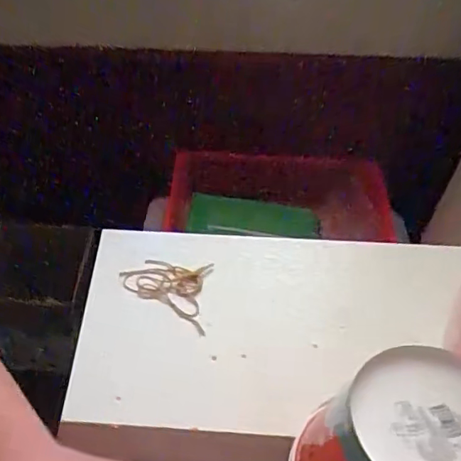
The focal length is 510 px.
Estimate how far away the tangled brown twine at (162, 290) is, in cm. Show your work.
Edges: (119, 274), (210, 273)
True size: about 11.4 cm
Apparent size = sqrt((210 - 119)^2 + (274 - 273)^2) = 91 px
Depth = focal length * true size / apparent size = 510 * 11.4 / 91 = 63.9 cm
